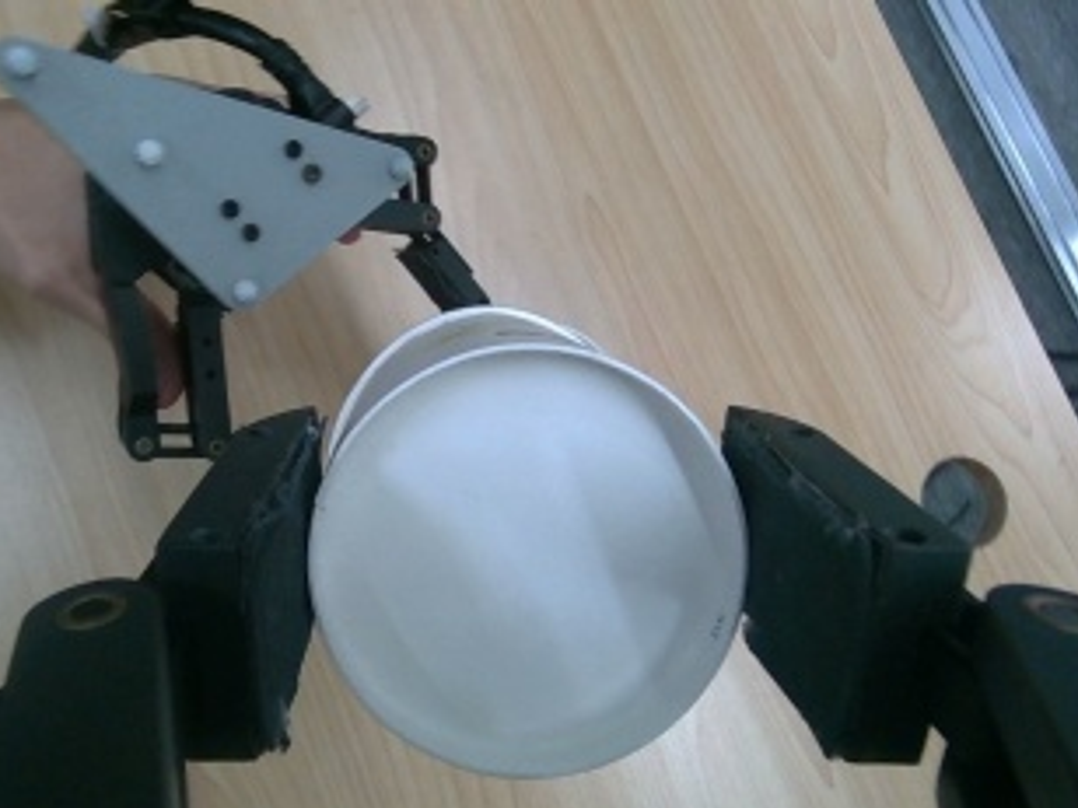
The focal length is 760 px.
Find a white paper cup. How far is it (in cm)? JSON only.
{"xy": [530, 522], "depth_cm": 8.8}
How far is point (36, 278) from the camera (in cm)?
24.7
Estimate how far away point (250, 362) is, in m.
0.378
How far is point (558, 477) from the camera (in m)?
0.088
